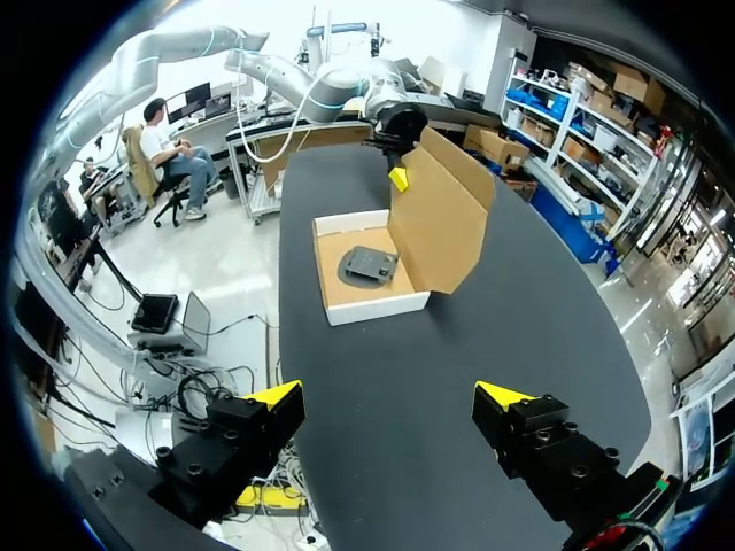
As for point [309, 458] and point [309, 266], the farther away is point [309, 266].
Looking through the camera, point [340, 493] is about 8.1 inches away.
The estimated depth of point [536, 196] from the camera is 81.3 inches.
